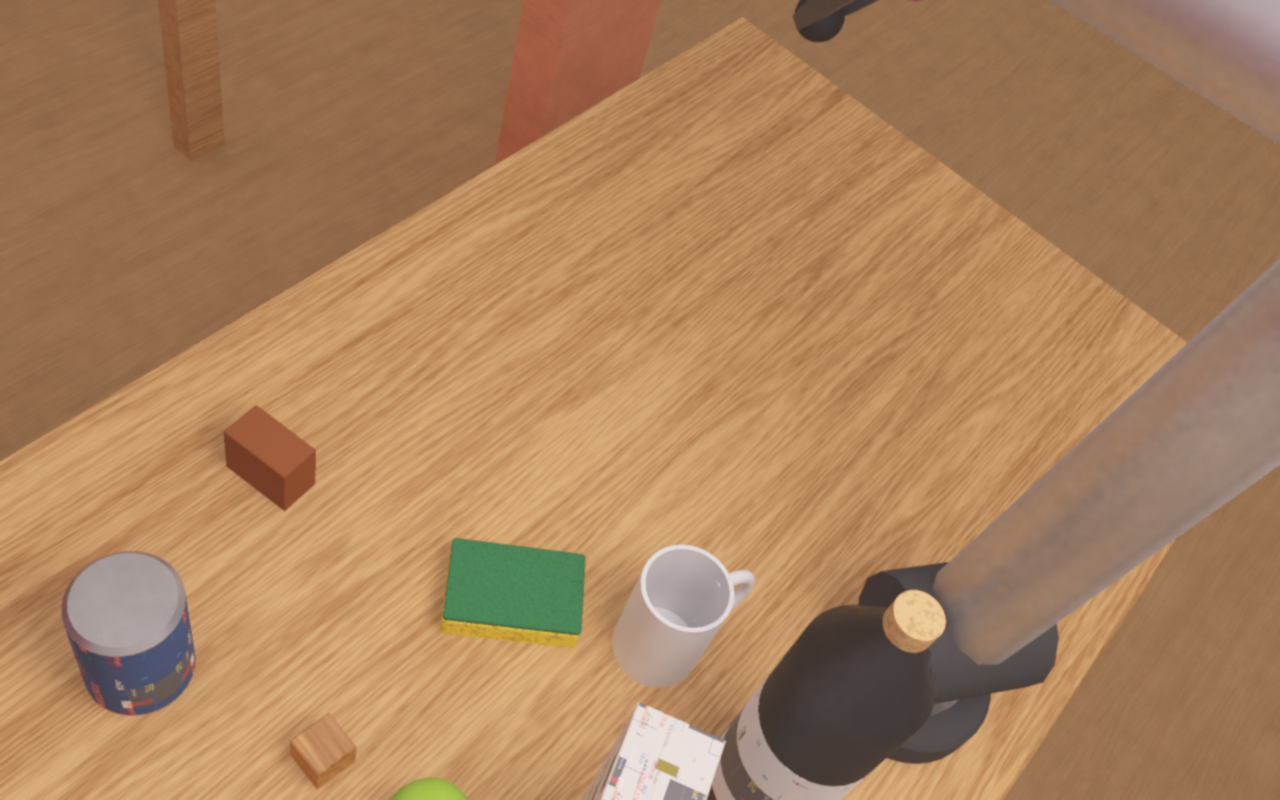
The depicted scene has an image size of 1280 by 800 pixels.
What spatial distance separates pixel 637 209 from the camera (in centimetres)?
124.8

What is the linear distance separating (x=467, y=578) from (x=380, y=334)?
26.3 cm

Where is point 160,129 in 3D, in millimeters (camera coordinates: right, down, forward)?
(-895, -505, 2304)

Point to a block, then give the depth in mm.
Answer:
(323, 751), 839 mm

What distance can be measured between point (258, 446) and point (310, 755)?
0.784ft

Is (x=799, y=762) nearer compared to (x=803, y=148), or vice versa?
(x=799, y=762)

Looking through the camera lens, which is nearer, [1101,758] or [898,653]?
[898,653]

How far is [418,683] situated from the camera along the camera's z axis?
2.998 ft

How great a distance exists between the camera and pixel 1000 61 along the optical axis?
9.966 ft

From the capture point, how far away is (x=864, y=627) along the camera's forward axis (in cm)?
70.2

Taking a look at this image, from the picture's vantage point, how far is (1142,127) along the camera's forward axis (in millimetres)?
3012

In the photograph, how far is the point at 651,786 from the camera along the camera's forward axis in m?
0.70

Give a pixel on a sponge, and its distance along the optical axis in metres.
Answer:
[513, 593], 0.939 metres

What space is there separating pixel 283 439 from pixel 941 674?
1.695ft

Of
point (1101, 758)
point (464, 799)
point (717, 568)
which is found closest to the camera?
point (464, 799)

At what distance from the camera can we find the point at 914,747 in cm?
93.8

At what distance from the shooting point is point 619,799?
69.2cm

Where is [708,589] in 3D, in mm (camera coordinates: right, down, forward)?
(52, 144, 936)

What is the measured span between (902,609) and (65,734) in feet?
1.87
